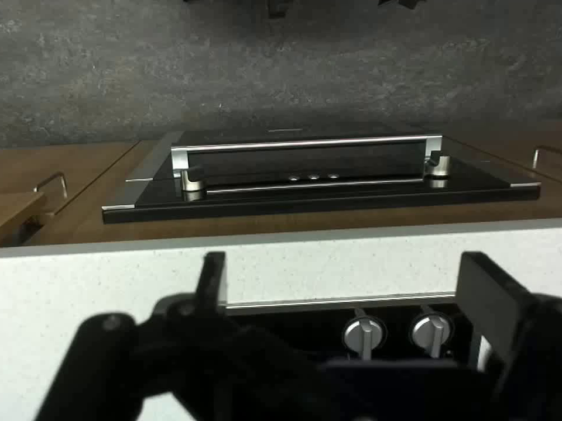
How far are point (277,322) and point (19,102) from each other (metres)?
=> Close to 1.124 metres.
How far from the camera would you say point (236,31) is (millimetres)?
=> Approximately 1162 millimetres.
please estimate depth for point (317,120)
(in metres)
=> Roughly 1.252 metres from the viewpoint.
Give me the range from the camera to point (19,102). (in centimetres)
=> Estimated at 119.3 centimetres.
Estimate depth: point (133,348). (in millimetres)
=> Somewhere near 104 millimetres.
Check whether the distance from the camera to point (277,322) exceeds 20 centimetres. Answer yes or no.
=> Yes
